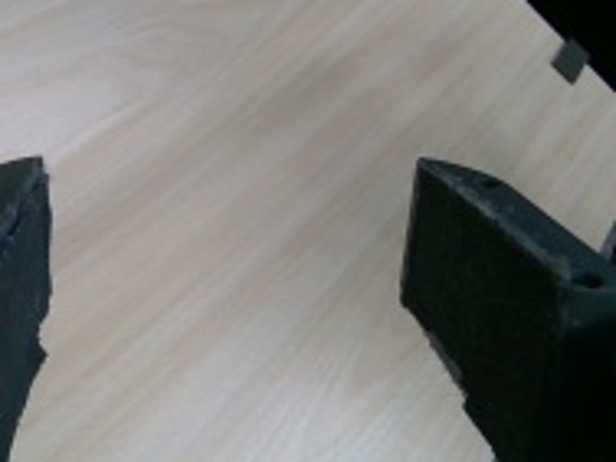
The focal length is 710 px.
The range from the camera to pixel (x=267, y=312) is 31 cm.
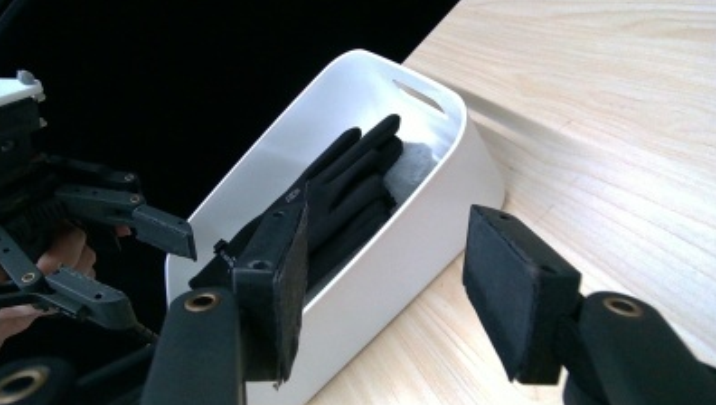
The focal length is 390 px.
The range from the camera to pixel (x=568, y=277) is 7 cm.
